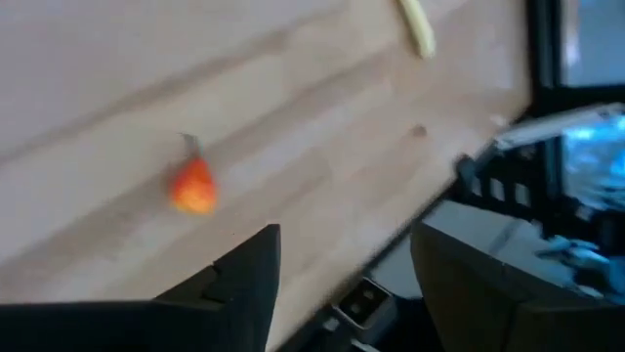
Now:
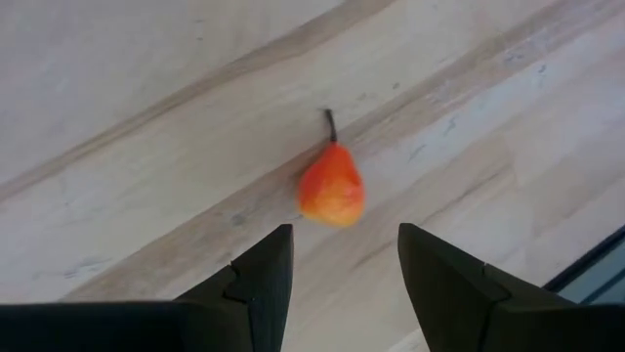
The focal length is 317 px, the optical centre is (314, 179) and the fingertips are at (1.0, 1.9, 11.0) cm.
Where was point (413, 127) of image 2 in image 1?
[254, 147]
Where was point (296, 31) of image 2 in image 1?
[159, 86]
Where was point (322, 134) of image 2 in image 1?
[185, 151]
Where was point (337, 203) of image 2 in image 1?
[195, 197]
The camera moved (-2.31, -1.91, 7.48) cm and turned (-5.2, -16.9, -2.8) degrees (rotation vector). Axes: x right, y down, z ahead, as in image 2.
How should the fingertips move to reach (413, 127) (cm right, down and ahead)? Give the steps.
Match in image 1: (254, 147)
Lens distortion: small
Without the rotation = (254, 147) rotated by (5.2, 16.9, 2.8) degrees = (351, 117)
Disparity in x = 351 − 413 = -62 px
Pixels from centre = 351 − 314 = 37 px
Depth = (focal length × move right − pixels from centre × move ahead) ÷ disparity = (317 × (-2.31) − 37 × 7.48) ÷ (-62) = (-732.27 − 276.76) ÷ (-62) = -1009.03 ÷ (-62) = 16.3 cm
Right of the camera = (x − centre x) × depth ÷ focal length = (413 − 314) × 16.3 ÷ 317 = 5.1 cm
Down from the camera = (y − centre y) × depth ÷ focal length = (127 − 179) × 16.3 ÷ 317 = -2.7 cm
From the fingertips = (right, down, depth) − fingertips = (5.1, -2.7, 16.3) − (1.0, 1.9, 11.0) = (4.1, -4.6, 5.3) cm
Between the fingers? no
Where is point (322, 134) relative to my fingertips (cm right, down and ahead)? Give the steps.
Match in image 1: (185, 151)
Lens distortion: small
Without the rotation = (185, 151) rotated by (5.2, 16.9, 2.8) degrees = (286, 121)
Disparity in x = 286 − 322 = -36 px
Pixels from centre = 286 − 314 = -28 px
Depth = (focal length × move right − pixels from centre × move ahead) ÷ disparity = (317 × (-2.31) − (-28) × 7.48) ÷ (-36) = (-732.27 − (-209.44)) ÷ (-36) = -522.83 ÷ (-36) = 14.5 cm
Right of the camera = (x − centre x) × depth ÷ focal length = (322 − 314) × 14.5 ÷ 317 = 0.4 cm
Down from the camera = (y − centre y) × depth ÷ focal length = (134 − 179) × 14.5 ÷ 317 = -2.1 cm
From the fingertips = (right, down, depth) − fingertips = (0.4, -2.1, 14.5) − (1.0, 1.9, 11.0) = (-0.6, -4.0, 3.5) cm
Between the fingers? no
